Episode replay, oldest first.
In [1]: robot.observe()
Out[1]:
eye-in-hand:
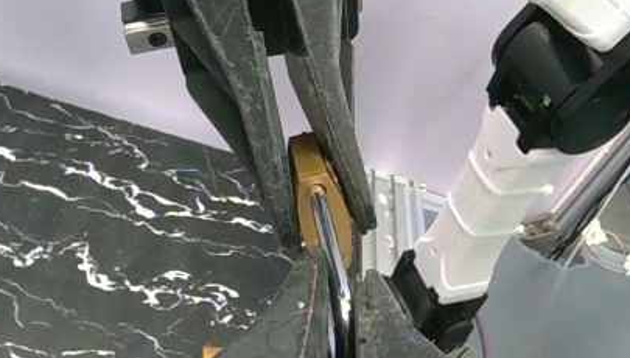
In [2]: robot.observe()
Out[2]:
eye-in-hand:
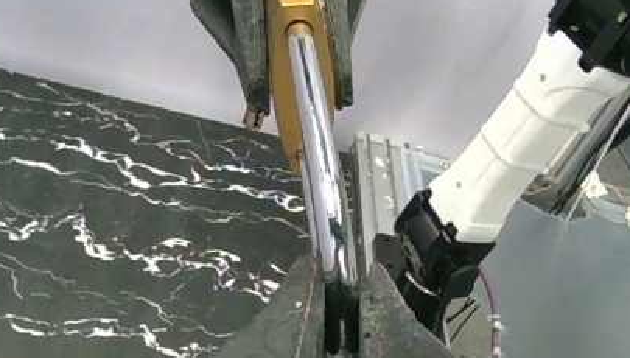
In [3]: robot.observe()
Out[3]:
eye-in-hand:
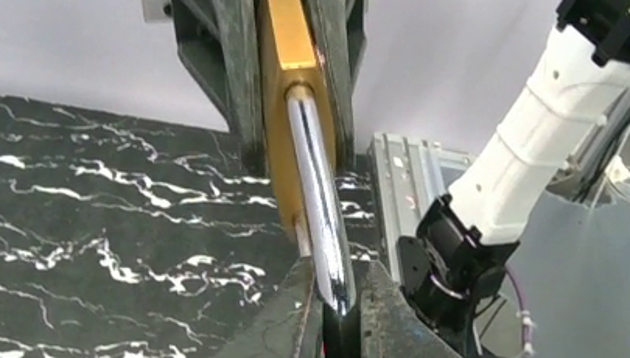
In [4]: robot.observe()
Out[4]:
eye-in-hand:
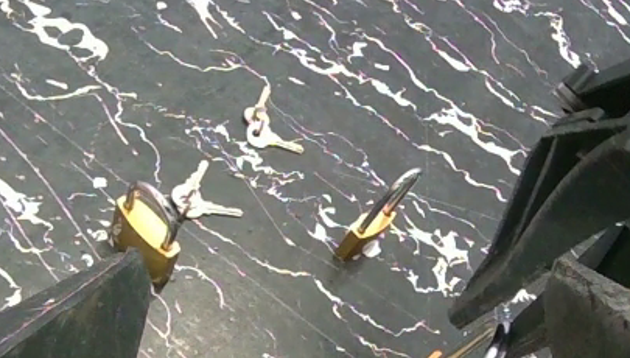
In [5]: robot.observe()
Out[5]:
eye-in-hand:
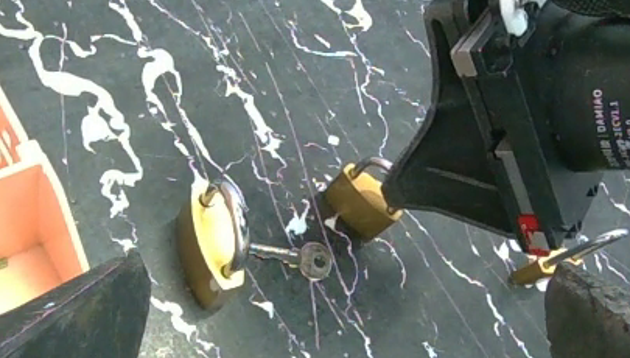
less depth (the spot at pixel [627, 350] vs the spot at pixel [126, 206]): the spot at pixel [627, 350]
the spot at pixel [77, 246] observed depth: 9.3 inches
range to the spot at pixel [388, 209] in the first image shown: 35.0 inches
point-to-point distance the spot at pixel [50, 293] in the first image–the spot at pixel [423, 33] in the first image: 19.3 inches
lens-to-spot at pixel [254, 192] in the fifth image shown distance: 13.6 inches
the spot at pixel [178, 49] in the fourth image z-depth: 16.2 inches
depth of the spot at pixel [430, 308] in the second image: 25.6 inches
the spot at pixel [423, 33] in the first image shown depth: 31.1 inches
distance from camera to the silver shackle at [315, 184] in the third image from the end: 5.2 inches
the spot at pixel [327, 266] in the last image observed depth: 13.5 inches
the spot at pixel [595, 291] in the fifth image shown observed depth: 4.7 inches
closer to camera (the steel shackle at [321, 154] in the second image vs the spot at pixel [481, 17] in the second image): the steel shackle at [321, 154] in the second image
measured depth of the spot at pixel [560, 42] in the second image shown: 20.1 inches
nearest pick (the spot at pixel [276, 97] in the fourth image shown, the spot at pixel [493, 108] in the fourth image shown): the spot at pixel [276, 97] in the fourth image shown
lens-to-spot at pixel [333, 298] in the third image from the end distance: 4.7 inches
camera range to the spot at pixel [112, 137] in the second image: 30.5 inches
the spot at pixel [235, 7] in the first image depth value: 6.7 inches
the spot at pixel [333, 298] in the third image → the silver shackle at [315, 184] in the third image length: 1.0 inches
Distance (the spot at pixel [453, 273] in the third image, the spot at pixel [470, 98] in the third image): 13.3 inches
